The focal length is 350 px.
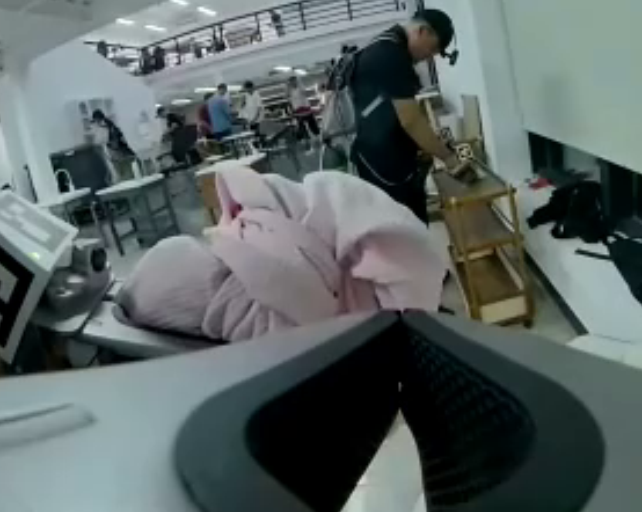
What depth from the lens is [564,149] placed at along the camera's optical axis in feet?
6.019

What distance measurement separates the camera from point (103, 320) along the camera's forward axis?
0.752 ft

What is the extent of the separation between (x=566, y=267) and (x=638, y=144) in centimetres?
62.7

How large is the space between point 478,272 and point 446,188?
2.394 ft

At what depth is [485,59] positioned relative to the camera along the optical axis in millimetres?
1790

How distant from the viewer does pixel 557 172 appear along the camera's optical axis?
188.5cm

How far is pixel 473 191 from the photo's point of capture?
1.359 meters

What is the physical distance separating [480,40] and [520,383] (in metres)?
2.343

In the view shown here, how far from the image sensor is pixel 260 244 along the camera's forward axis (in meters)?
0.229

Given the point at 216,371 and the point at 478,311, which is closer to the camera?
the point at 216,371

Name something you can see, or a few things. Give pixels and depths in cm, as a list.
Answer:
- pink cloth (283, 265): 22.1 cm

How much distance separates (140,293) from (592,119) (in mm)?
1535

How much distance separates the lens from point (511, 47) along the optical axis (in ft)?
5.525

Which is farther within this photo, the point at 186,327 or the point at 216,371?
the point at 186,327

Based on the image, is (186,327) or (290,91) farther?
(290,91)

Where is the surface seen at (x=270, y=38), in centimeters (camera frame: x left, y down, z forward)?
(80.7, -283.1, 415.9)

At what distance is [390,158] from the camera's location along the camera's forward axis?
1450mm

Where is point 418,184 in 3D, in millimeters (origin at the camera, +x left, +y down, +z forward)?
(-446, -324, 1563)
